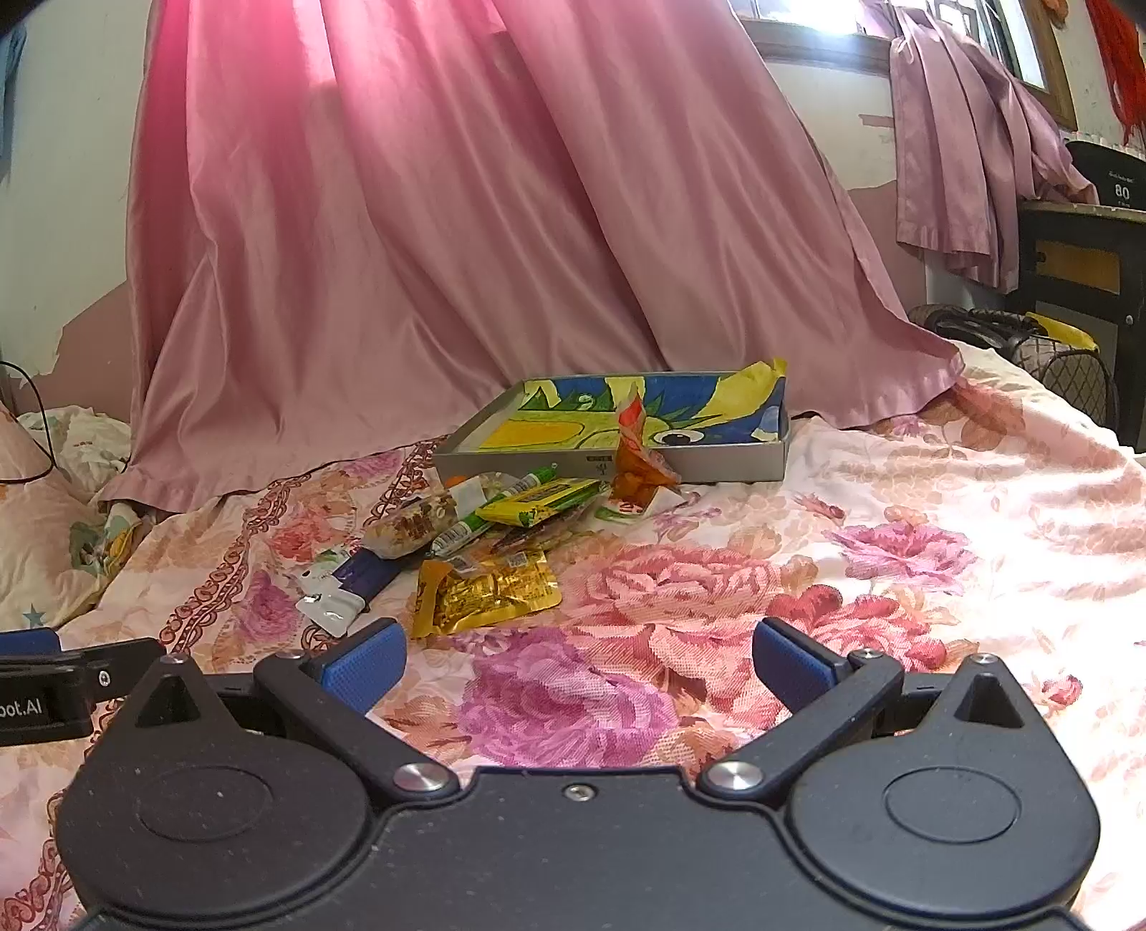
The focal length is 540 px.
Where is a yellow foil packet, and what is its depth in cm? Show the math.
Position in the image: (488, 591)
Opposite edges: (416, 601), (557, 582)
Span in the image = √((557 - 416)² + (601 - 582)²) = 142 px
Real span ≈ 9.8 cm
Distance = focal length · real span / span in the image = 540 · 9.8 / 142 = 37.3 cm
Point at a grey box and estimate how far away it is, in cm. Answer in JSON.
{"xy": [717, 462], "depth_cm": 45.3}
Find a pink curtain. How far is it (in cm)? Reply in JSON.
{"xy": [430, 251], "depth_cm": 64.4}
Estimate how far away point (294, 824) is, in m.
0.043
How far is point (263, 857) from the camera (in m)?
0.037
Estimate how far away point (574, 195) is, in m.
0.665
